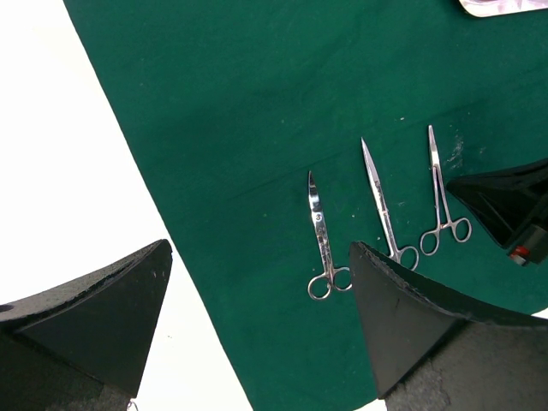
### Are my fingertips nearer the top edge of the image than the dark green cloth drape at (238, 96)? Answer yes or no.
No.

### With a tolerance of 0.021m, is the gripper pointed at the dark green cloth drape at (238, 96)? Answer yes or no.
No.

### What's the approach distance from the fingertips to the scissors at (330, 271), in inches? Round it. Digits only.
3

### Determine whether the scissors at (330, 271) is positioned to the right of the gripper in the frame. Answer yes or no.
Yes.

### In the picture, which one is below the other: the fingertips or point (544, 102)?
The fingertips.

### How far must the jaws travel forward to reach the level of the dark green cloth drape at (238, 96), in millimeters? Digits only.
175

